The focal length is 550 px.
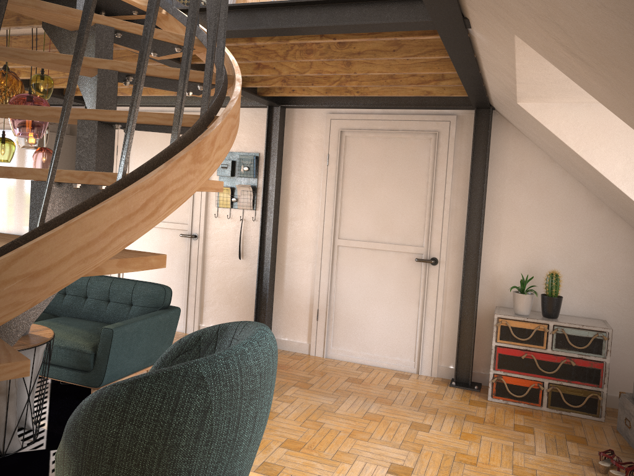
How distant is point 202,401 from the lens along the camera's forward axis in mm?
1932

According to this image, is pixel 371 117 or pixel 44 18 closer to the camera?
pixel 44 18

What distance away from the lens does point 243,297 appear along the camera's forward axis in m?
5.53

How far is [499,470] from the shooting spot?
3.21 meters

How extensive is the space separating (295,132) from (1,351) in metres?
4.16

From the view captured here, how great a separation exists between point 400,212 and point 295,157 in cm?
116

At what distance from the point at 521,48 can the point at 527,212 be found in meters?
2.60

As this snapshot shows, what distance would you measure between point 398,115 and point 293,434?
283cm

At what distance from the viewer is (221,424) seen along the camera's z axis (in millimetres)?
1979

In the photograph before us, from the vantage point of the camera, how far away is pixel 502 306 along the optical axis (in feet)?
15.3

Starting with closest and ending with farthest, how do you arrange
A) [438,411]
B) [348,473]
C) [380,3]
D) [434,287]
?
[380,3] → [348,473] → [438,411] → [434,287]

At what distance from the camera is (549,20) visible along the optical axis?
163 cm

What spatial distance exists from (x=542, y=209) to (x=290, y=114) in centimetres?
244

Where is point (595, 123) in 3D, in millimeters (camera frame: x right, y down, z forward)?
(1661, -543, 3274)

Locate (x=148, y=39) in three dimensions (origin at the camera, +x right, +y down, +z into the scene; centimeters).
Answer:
(-47, -49, 155)

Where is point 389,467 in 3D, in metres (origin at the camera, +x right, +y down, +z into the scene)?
(0.42, 1.46, 3.16)

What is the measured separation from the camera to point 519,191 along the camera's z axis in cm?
461

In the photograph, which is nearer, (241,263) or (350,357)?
(350,357)

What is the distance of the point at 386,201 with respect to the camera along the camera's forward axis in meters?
4.99

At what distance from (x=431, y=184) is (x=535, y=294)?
4.14 feet

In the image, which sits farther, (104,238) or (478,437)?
(478,437)

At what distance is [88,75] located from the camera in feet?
7.67

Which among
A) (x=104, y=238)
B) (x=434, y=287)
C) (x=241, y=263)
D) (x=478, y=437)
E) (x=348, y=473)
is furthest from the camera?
(x=241, y=263)
